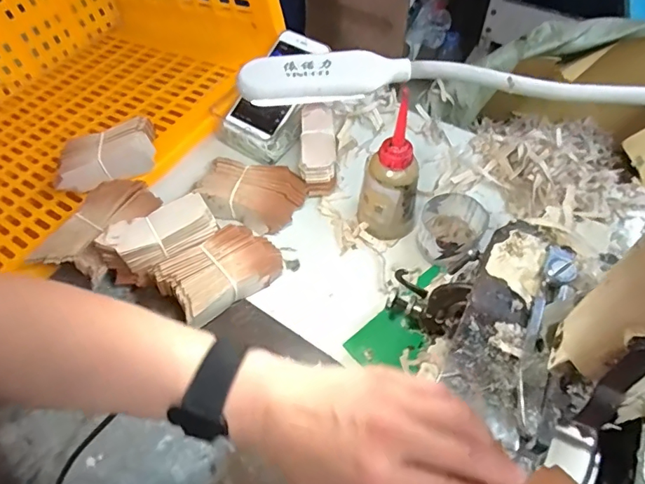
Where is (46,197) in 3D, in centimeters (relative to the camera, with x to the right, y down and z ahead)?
(-34.2, -5.5, 59.6)

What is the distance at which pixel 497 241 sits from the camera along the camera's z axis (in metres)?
0.390

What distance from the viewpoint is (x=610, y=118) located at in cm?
117.5

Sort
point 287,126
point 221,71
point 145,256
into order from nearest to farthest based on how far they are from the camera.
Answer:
1. point 145,256
2. point 287,126
3. point 221,71

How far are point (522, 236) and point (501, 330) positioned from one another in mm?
88

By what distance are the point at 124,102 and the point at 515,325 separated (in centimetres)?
60.3

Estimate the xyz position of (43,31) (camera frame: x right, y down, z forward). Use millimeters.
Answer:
(-449, -337, 773)

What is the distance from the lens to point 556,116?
3.862 feet

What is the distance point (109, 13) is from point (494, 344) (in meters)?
0.828

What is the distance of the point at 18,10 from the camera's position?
2.419 feet

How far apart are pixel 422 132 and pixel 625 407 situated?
41.9 cm

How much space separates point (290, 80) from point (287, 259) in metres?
0.321

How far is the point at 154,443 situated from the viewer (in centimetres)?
43.6

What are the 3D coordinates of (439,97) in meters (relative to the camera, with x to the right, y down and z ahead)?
(0.222, -0.274, 0.916)

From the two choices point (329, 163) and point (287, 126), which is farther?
point (287, 126)

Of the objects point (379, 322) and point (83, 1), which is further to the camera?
point (83, 1)

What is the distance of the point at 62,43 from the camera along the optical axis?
0.798m

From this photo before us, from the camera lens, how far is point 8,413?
453 millimetres

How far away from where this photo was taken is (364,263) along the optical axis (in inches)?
21.24

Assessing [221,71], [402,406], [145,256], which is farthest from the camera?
[221,71]

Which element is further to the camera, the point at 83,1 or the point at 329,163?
the point at 83,1

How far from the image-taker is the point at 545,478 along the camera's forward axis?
0.965ft

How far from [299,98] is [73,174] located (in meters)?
0.408
